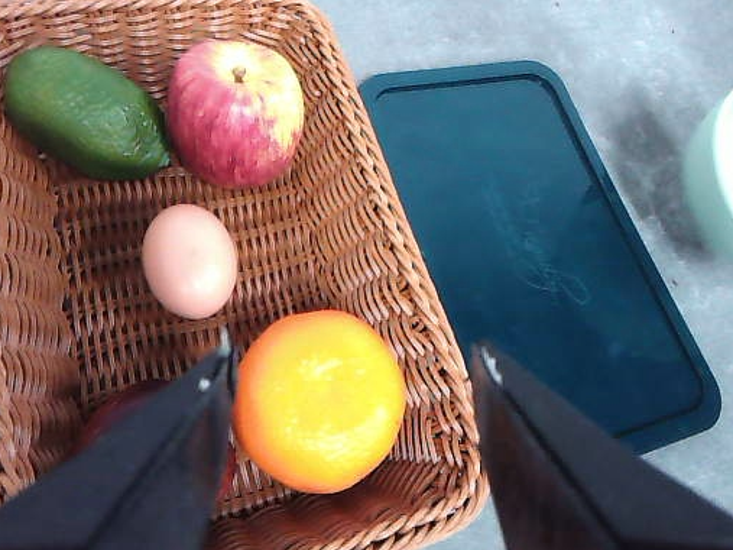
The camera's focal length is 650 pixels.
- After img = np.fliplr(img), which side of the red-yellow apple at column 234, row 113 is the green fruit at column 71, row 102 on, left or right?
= right
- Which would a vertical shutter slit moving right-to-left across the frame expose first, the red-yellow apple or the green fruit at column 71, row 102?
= the red-yellow apple
